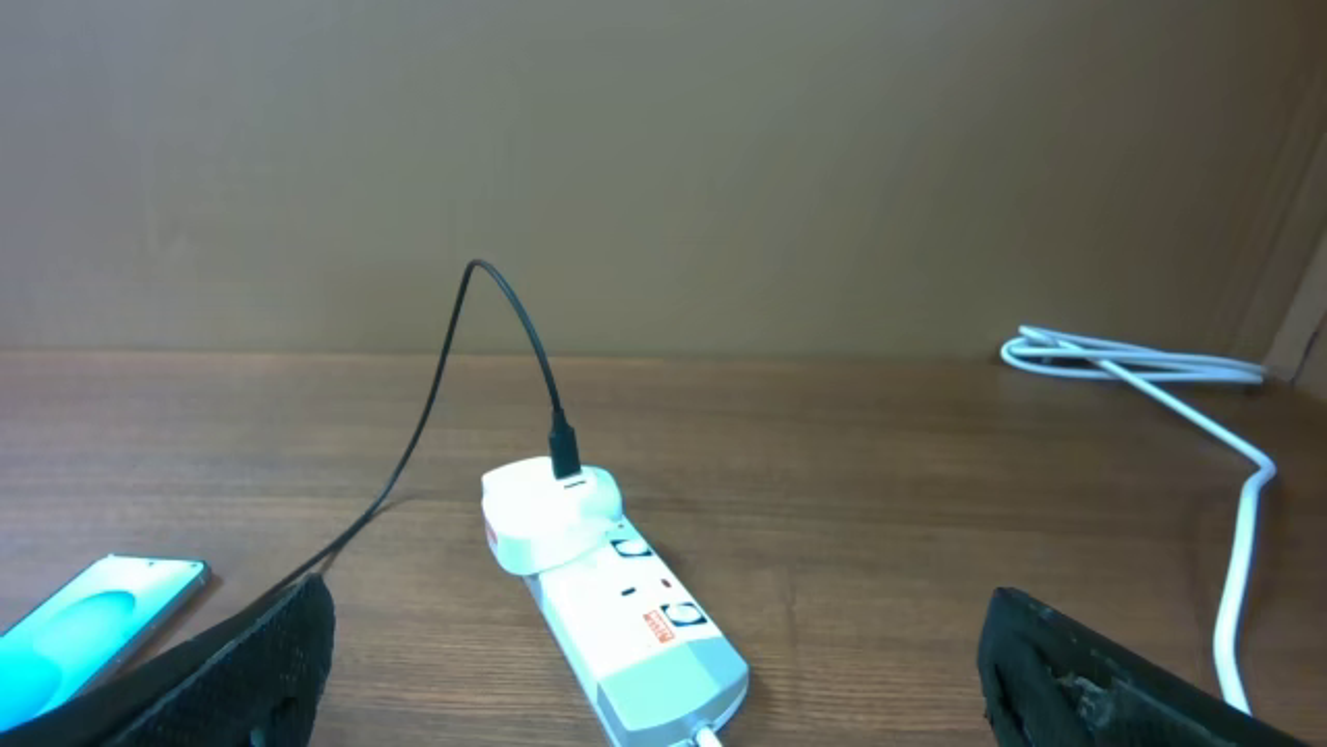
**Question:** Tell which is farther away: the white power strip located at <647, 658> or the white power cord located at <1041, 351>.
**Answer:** the white power cord

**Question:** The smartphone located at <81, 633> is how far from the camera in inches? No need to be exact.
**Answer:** 13 in

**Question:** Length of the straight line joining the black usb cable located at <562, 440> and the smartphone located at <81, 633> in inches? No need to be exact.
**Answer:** 10 in

